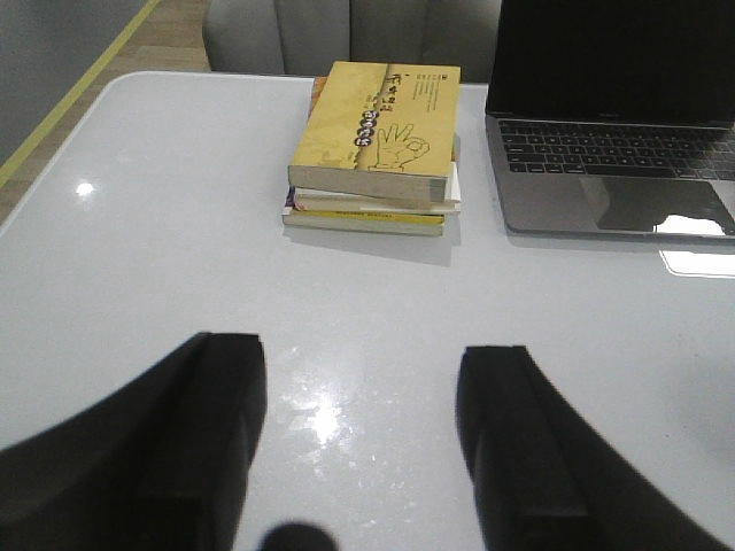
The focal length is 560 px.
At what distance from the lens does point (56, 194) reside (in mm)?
568

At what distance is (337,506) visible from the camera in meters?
0.353

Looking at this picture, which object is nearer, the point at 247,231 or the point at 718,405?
the point at 718,405

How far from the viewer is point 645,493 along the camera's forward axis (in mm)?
72

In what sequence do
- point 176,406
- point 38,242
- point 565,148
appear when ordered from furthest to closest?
point 565,148 → point 38,242 → point 176,406

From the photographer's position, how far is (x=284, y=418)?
396mm

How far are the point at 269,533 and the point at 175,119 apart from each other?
498 millimetres

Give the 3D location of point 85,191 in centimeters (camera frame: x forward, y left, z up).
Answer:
(57.3, 28.5, 5.9)

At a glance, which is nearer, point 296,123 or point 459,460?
point 459,460

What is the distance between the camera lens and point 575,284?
49.6cm

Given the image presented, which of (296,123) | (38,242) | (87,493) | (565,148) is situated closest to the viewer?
(87,493)

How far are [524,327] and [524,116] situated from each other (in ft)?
1.054

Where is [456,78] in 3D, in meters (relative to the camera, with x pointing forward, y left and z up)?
(0.619, -0.097, 0.188)

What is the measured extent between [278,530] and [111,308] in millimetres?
232

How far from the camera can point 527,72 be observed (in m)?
0.654

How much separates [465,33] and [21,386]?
79.2cm

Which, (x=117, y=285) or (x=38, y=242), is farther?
(x=38, y=242)

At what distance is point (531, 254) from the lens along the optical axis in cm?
52.3

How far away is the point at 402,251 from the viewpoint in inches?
20.53

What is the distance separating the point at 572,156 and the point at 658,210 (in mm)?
109

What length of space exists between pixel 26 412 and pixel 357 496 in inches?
9.34

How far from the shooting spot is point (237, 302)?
47.2 centimetres

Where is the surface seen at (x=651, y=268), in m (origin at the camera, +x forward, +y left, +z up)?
(0.514, -0.257, -0.016)
